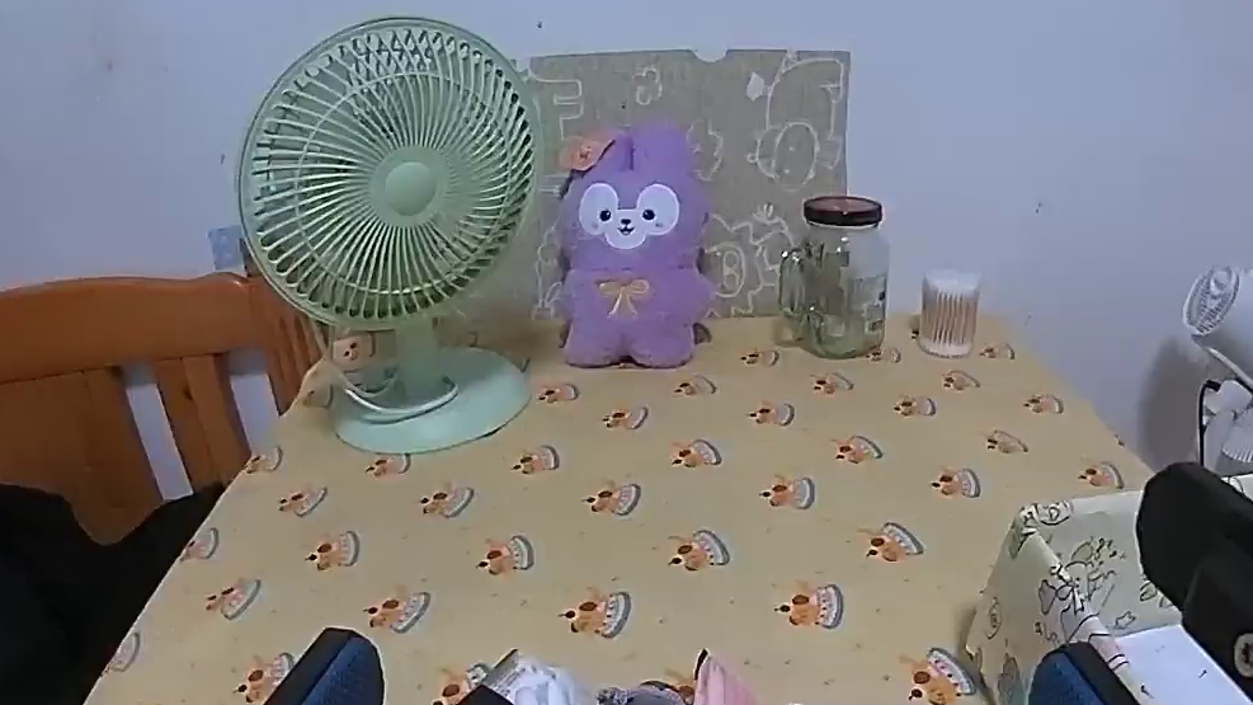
If this photo were flipped horizontally, left to right, would the purple plush toy be on the right or left side of the green desk fan?
(A) left (B) right
Answer:
(A)
In an unaltered print of this photo, which half, right or left, should you tell a friend to check for the green desk fan?
(A) left (B) right
Answer:
(A)
Consider two claims. First: the purple plush toy is farther from the lens than the green desk fan. Second: the green desk fan is farther from the lens than the purple plush toy. Which one is correct, the second claim or the first claim?
(A) the second claim (B) the first claim
Answer:
(B)
Which edge of the photo, right or left, is the patterned fabric storage box at x=1077, y=543 nearer to?
(A) right (B) left
Answer:
(A)
Applying a synthetic depth-of-field filter focused right near the lens, which would lose less detail, the green desk fan or the purple plush toy?
(A) the purple plush toy (B) the green desk fan
Answer:
(B)
